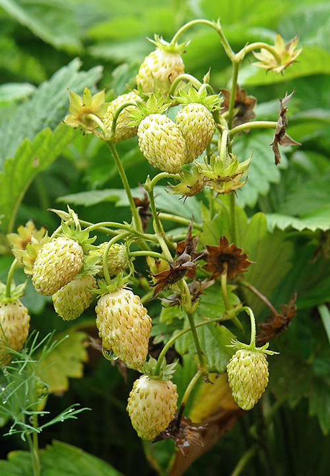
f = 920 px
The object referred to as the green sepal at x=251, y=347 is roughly 1.3 cm long.
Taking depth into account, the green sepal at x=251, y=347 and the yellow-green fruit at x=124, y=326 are 3.1 cm apart.
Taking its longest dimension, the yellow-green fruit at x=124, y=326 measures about 1.8 cm.
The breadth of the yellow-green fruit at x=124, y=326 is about 1.2 cm.
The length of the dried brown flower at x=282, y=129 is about 1.7 cm.
